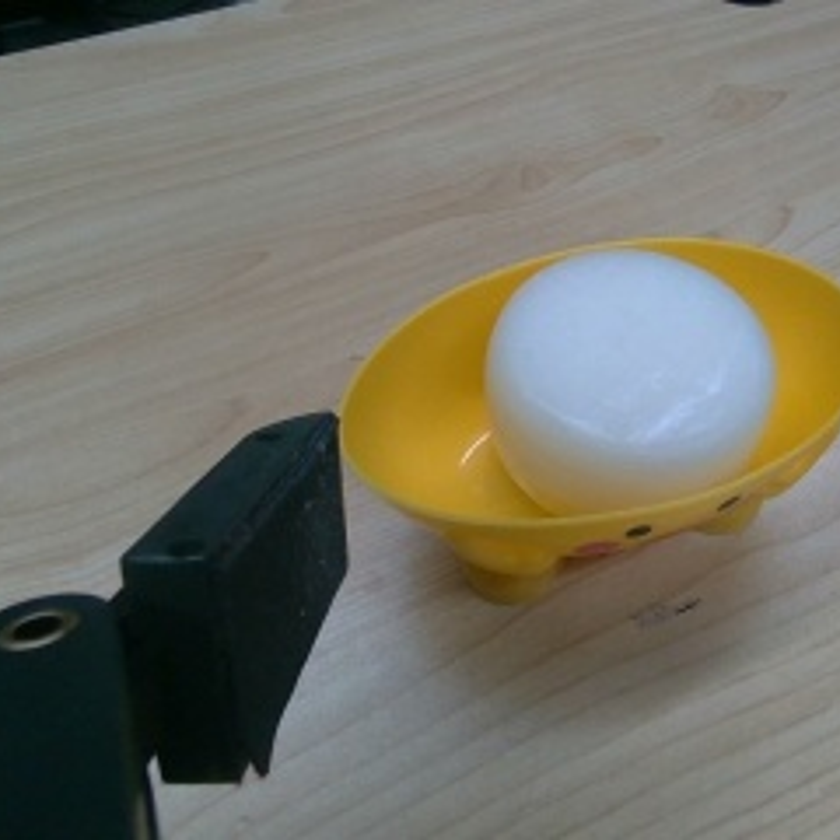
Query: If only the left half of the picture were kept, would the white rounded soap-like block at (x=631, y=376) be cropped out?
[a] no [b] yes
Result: b
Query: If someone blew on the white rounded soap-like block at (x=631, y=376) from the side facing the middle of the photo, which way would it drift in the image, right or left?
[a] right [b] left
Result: a
